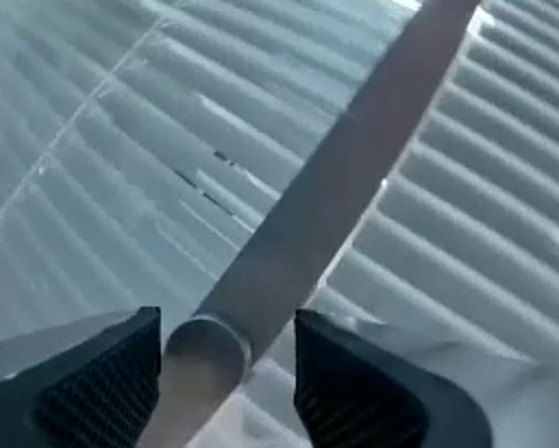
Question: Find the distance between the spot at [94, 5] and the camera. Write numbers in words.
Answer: twenty centimetres

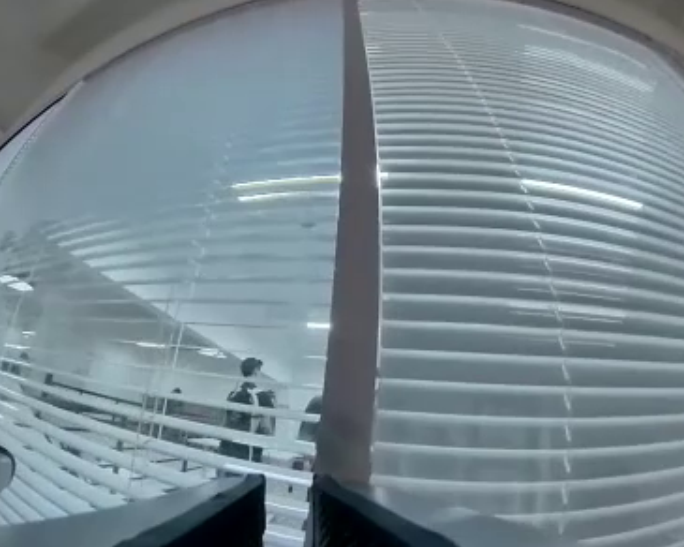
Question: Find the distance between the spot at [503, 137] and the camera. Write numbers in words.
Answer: twenty-nine centimetres

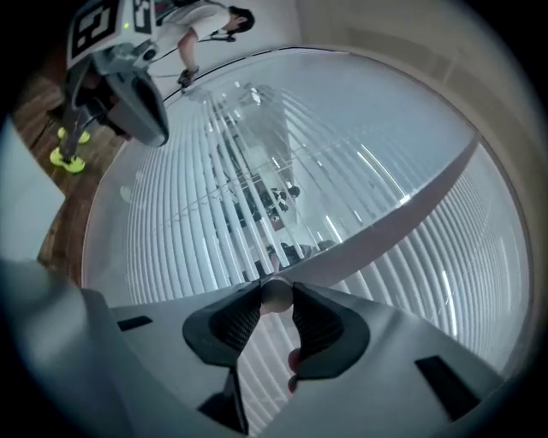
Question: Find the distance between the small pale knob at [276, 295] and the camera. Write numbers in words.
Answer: eleven centimetres

